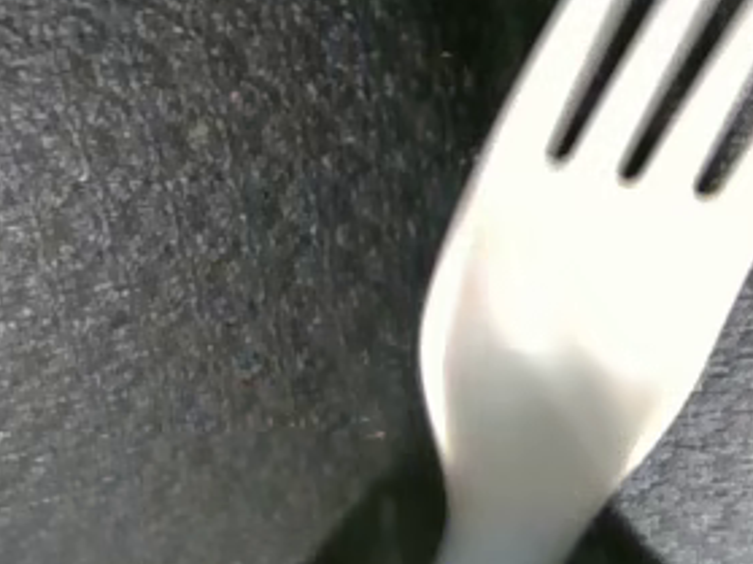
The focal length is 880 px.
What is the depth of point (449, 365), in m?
0.080
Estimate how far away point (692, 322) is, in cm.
7.9
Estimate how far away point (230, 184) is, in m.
0.078
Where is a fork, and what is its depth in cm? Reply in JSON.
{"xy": [592, 265], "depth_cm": 7.7}
